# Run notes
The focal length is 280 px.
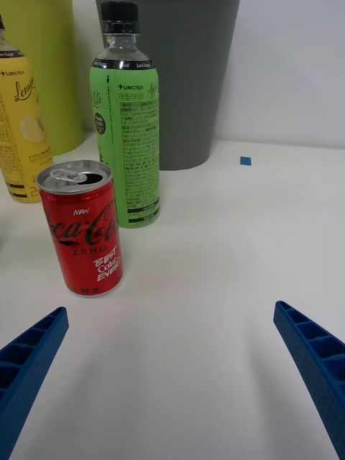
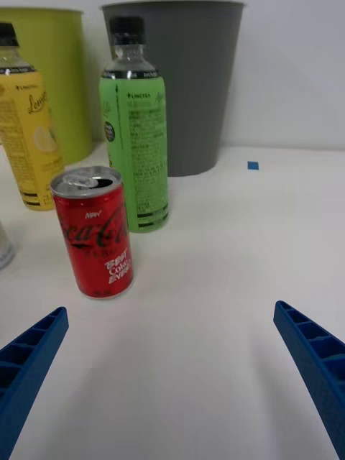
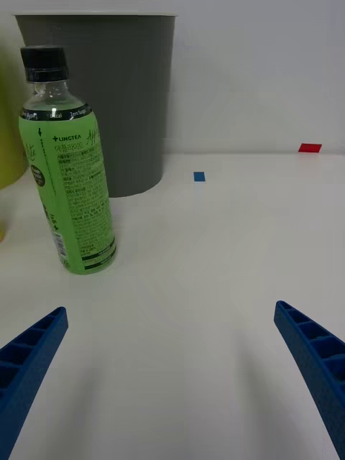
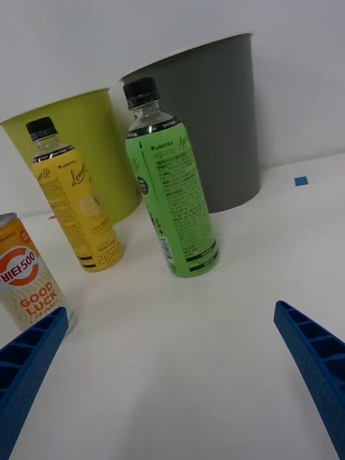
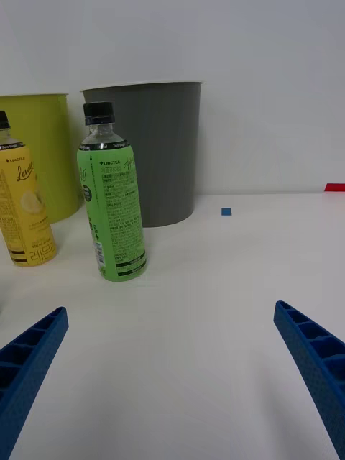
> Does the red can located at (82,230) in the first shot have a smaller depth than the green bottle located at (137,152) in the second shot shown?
yes
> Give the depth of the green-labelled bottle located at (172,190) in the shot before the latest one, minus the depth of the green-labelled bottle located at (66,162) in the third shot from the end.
4.6 cm
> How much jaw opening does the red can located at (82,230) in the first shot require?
5.0 cm
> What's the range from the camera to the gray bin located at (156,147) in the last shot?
43.7 cm
